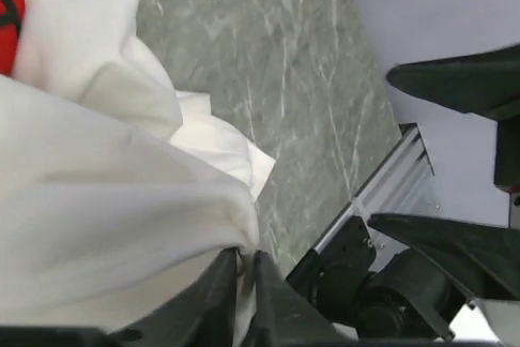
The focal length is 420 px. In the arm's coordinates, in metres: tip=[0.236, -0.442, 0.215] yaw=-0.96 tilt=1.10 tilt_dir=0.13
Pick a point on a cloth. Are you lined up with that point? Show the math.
Cloth: pixel (63, 155)
Going straight down, the gripper lands at: (229, 257)
Error right in the image ≈ -0.035 m
Error up in the image ≈ 0.043 m
Image right, in the arm's axes = (cos(yaw), sin(yaw)) = (cos(-0.96), sin(-0.96)) = (0.574, -0.819)
Image up, in the arm's axes = (-sin(yaw), cos(yaw)) = (0.819, 0.574)
Move = error right × image right + error up × image up = -0.035 × (0.574, -0.819) + 0.043 × (0.819, 0.574) = (0.015, 0.053) m
New position = tip + move = (0.236, -0.442) + (0.015, 0.053) = (0.251, -0.389) m
Distance to move = √(0.015² + 0.053²) = 0.055 m
Lined up (within 0.02 m)? 0.055 ≥ 0.02, so no
